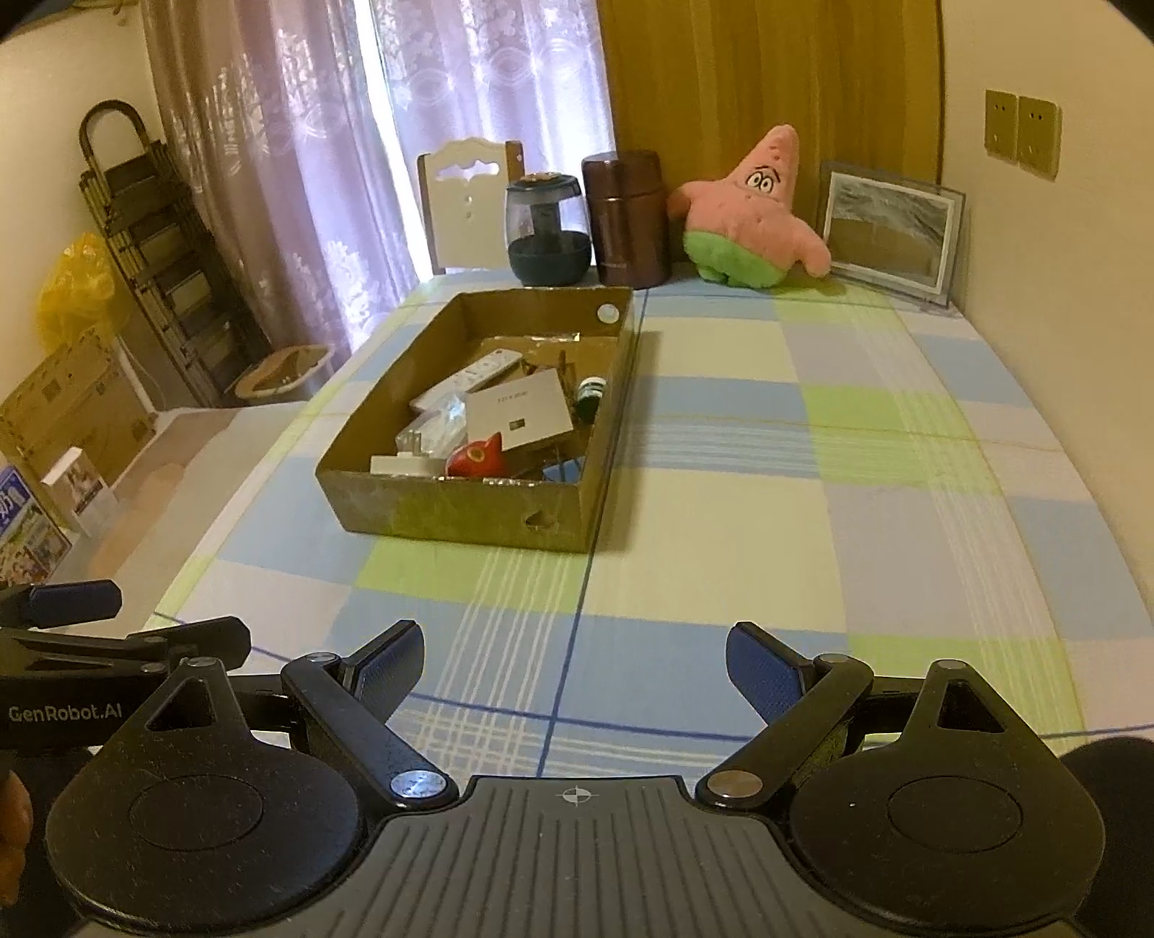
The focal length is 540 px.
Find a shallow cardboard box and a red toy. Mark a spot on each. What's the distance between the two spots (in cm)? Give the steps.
Shallow cardboard box: at (511, 512), depth ≈ 36.6 cm
Red toy: at (478, 460), depth ≈ 37.0 cm
Gap in the image plane ≈ 4.3 cm
Depth gap = 37.0 - 36.6 = 0.4 cm
Straight-line distance = √(gap in the image plane² + depth gap²) = √(4.3² + 0.4²) = 4.3 cm
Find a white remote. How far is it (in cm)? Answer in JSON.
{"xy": [474, 376], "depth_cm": 54.8}
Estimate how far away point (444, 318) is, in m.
0.582
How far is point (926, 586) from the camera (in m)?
0.309
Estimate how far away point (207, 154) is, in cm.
141.9
